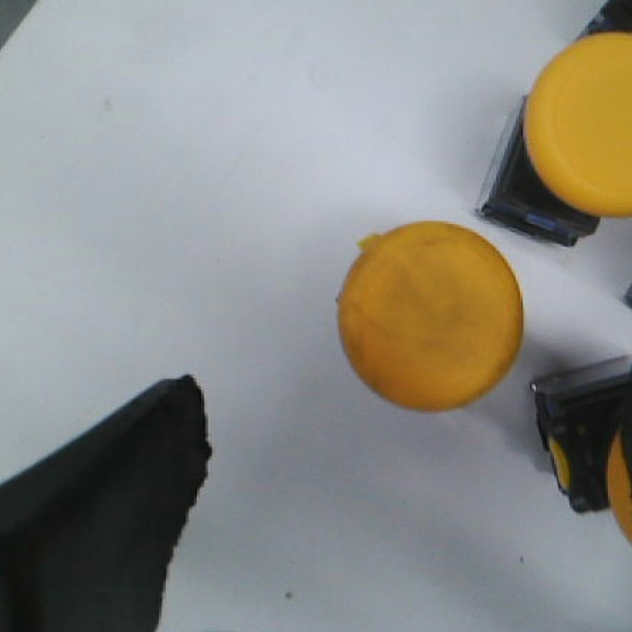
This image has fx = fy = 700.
If the camera panned left, would the yellow button at (430, 298)'s distance from the centre of the view grow?
1. no
2. yes
2. yes
Where should a robot be, left or right of the yellow button at (430, 298), to pull it away from the side edge of the picture it's nearest?
1. left
2. right
1. left
